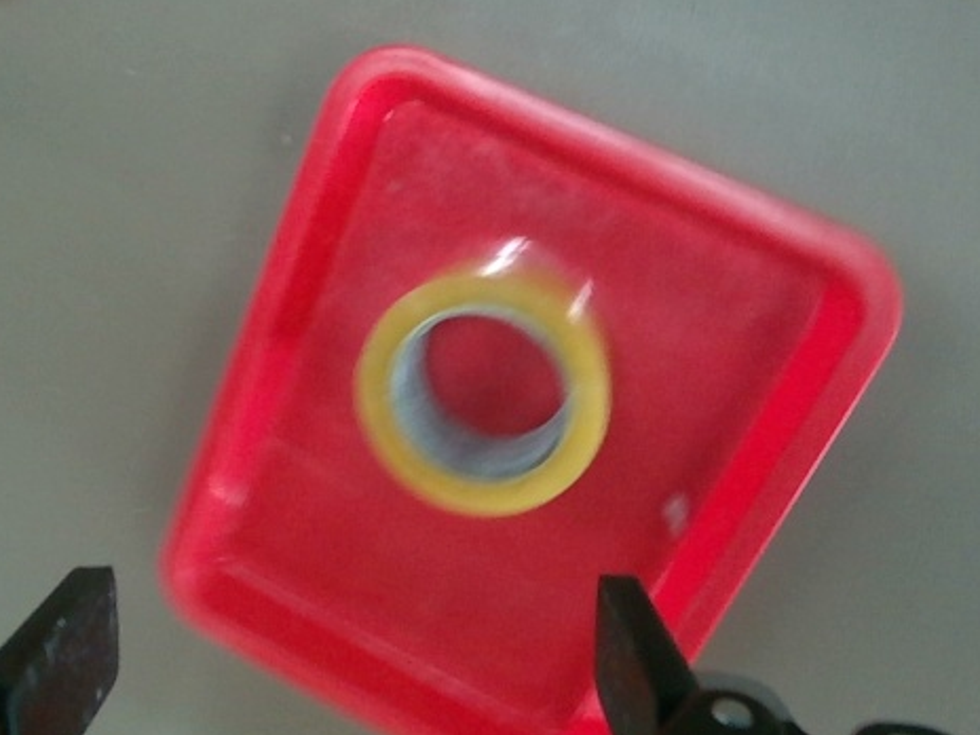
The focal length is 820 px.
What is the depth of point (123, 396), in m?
0.469
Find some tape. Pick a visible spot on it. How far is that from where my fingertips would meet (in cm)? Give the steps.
Where the fingertips would meet: pixel (363, 592), depth ≈ 16.4 cm
Tape: pixel (461, 469), depth ≈ 38.0 cm
Forward = object depth − fingertip depth = 38.0 − 16.4 = 21.6 cm
Right of the fingertips ≈ 3.1 cm
Down from the fingertips ≈ 2.2 cm
Total distance = √(forward² + right² + down²) = √(21.6² + 3.1² + 2.2²) = 21.9 cm
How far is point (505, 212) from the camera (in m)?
0.390
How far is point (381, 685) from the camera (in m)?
0.443
